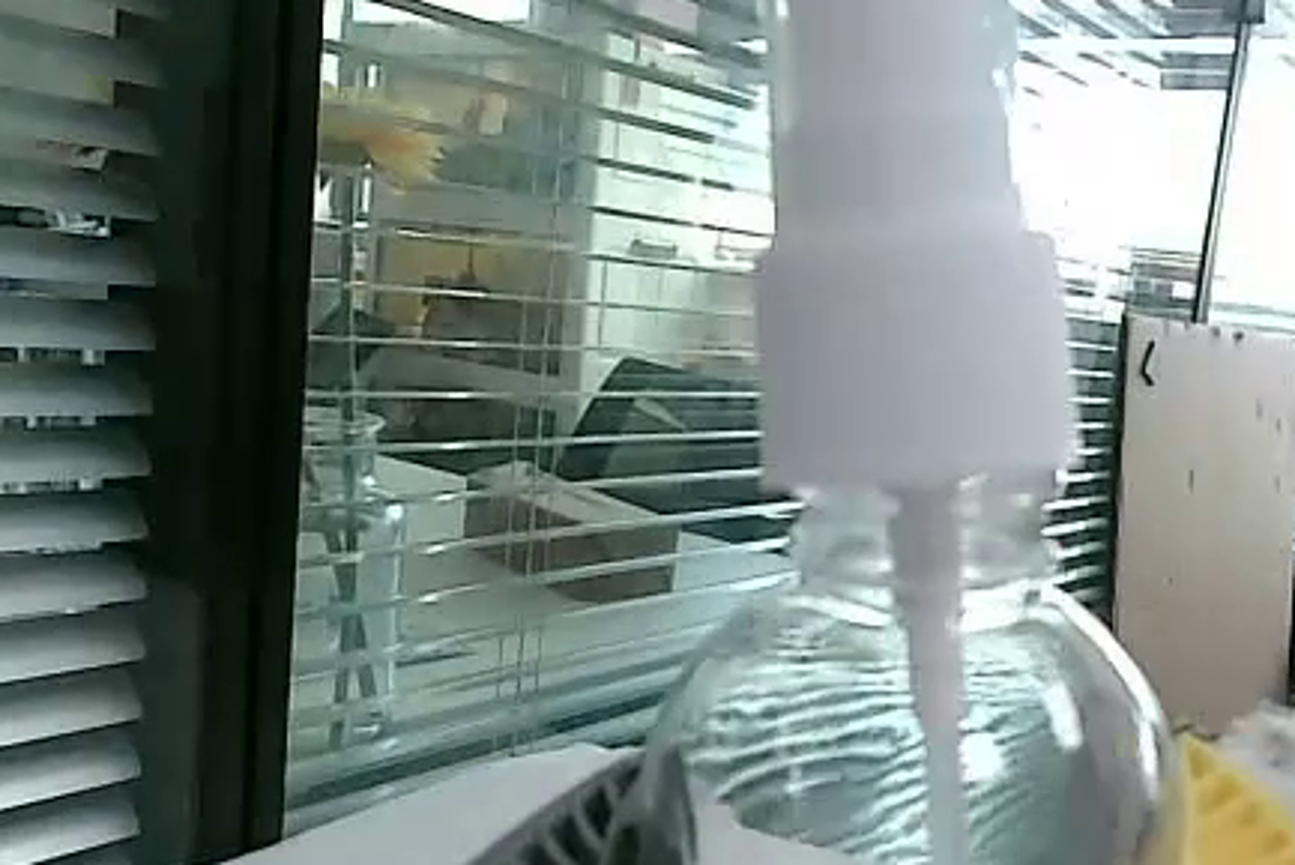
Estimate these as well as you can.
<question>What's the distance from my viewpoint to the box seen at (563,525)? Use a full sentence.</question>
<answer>Relative to the camera, the box seen at (563,525) sits at a depth of 74.1 cm.</answer>
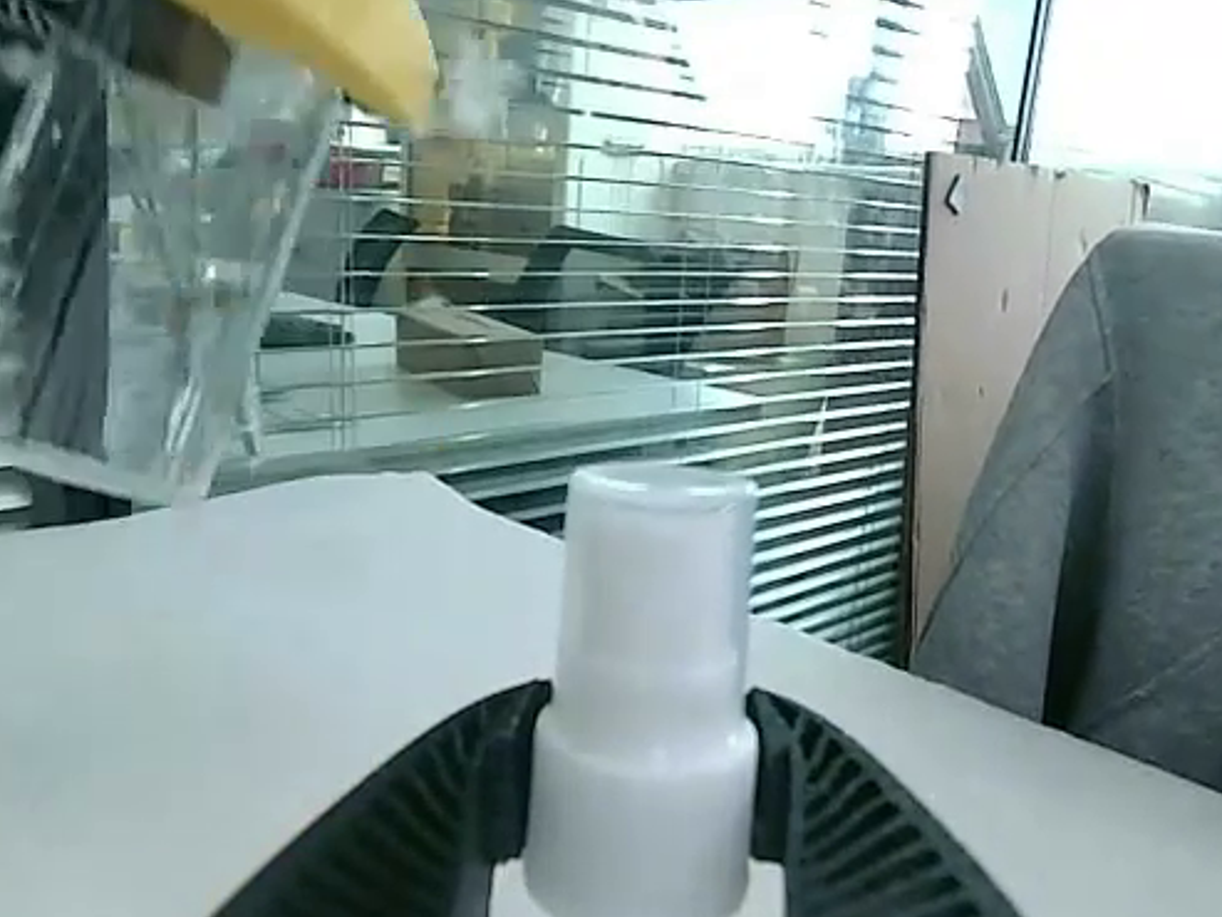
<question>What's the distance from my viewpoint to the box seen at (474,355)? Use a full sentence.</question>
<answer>Relative to the camera, the box seen at (474,355) sits at a depth of 81.0 cm.</answer>
